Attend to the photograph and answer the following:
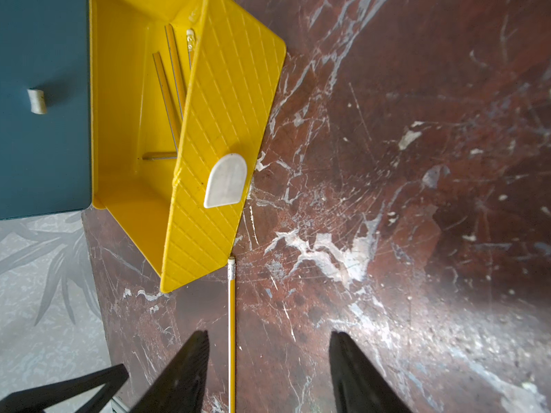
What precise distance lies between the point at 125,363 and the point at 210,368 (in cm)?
33.7

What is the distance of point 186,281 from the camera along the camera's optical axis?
193 mm

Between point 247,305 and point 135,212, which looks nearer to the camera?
point 247,305

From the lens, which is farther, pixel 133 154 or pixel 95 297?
pixel 95 297

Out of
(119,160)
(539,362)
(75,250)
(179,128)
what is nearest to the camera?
(539,362)

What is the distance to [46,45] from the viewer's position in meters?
0.168

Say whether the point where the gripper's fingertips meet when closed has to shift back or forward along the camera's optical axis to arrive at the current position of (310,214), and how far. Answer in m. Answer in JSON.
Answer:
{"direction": "forward", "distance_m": 0.073}

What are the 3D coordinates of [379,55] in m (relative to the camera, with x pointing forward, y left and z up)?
(0.130, -0.057, 0.078)

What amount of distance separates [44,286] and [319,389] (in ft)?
2.263

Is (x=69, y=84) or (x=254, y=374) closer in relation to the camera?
(x=69, y=84)

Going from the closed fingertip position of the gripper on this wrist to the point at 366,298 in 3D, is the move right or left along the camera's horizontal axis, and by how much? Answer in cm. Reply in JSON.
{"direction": "right", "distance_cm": 6.0}

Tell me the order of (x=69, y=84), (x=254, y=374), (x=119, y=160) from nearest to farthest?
(x=69, y=84)
(x=254, y=374)
(x=119, y=160)

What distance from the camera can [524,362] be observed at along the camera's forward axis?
10.9 centimetres

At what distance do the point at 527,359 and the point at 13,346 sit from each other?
2.658 ft

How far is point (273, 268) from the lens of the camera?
0.195 metres

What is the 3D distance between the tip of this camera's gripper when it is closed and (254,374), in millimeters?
167

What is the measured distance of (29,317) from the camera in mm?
510

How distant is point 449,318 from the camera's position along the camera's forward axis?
12.4 cm

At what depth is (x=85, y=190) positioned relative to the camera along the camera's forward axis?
8.78 inches

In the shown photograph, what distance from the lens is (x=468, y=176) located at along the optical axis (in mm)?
114

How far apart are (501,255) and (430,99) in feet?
0.249

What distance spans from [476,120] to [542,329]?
90 mm

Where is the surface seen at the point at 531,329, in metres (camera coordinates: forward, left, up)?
(0.107, -0.113, -0.051)

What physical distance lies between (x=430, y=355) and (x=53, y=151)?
310mm

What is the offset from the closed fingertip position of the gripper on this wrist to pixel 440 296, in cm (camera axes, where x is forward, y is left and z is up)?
(3.1, -9.0, 0.6)

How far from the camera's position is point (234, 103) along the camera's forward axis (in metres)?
0.149

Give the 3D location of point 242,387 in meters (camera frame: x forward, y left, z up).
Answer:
(0.239, 0.035, -0.175)
